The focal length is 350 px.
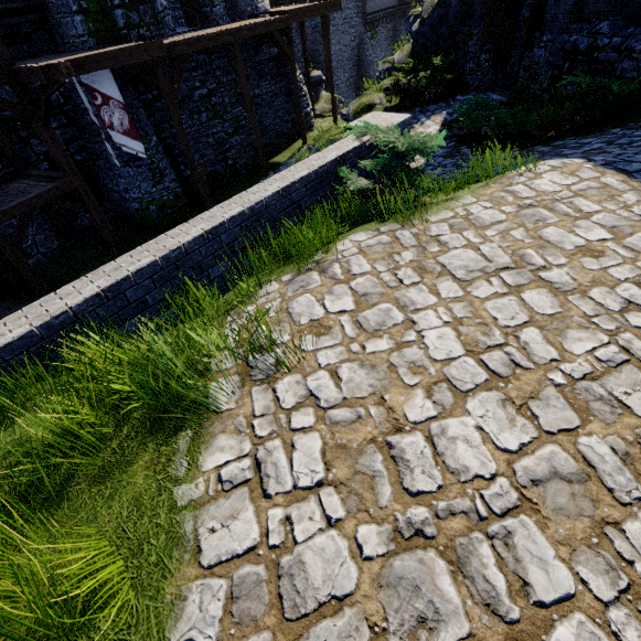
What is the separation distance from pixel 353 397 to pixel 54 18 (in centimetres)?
1824

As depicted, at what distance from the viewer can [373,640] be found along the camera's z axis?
165cm

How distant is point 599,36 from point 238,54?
40.8 ft

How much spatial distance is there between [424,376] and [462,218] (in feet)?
7.97

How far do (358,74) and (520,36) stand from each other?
25301 mm

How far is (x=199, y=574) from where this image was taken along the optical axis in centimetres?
195

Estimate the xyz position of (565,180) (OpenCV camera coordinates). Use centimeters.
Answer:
(319, -183, 450)

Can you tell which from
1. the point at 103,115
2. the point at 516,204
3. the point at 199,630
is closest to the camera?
the point at 199,630

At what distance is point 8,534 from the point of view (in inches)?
79.0

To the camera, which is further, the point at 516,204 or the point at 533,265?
the point at 516,204

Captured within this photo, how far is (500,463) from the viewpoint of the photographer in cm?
212

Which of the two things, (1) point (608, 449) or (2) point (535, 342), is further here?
(2) point (535, 342)

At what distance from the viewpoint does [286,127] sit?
20377 mm

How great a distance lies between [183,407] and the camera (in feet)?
9.00

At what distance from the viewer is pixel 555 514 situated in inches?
75.0

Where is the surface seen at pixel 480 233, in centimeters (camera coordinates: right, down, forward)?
(180, -98, 391)

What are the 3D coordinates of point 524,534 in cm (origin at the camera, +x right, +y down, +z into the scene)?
(107, 112, 186)

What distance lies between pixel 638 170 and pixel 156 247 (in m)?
6.38

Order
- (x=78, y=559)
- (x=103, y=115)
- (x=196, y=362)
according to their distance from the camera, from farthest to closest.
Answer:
(x=103, y=115) → (x=196, y=362) → (x=78, y=559)

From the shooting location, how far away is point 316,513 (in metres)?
2.08

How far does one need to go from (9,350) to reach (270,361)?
293 cm

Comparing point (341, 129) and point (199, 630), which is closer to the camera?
point (199, 630)

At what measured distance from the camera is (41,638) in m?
1.85
